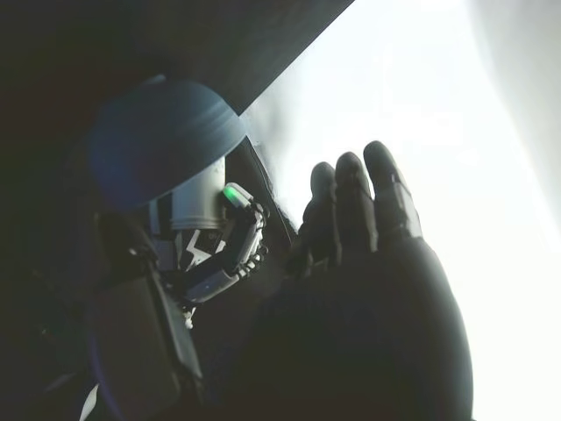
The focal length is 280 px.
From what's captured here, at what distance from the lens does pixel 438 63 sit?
0.301 meters

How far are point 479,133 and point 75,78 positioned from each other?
391 mm

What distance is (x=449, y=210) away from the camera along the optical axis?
1.295 feet

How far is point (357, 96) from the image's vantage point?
1.218ft

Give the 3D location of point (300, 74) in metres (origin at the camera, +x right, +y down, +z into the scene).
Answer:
(0.002, -0.198, 0.388)

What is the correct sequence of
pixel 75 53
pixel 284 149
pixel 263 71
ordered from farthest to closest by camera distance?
pixel 284 149 > pixel 263 71 > pixel 75 53

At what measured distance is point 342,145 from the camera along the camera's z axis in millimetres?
436

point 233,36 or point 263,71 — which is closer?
point 233,36

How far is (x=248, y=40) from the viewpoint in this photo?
0.235 meters

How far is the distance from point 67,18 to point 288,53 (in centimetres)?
22.0

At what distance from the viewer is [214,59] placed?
240 millimetres

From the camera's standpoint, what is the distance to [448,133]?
34.0 cm

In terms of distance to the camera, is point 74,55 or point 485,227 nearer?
point 74,55

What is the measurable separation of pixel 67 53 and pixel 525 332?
0.629 meters

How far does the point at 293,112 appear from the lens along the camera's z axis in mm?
445

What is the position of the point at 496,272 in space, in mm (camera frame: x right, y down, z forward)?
(294, 87, 401)

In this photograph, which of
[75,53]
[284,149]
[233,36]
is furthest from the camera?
[284,149]

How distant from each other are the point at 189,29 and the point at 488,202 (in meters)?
0.385

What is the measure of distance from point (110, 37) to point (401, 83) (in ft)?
0.982

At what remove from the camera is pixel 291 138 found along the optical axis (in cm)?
48.7

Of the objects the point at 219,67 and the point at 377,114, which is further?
the point at 377,114

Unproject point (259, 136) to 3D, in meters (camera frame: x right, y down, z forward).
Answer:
(-0.076, -0.148, 0.532)

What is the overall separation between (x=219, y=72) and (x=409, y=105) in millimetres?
230
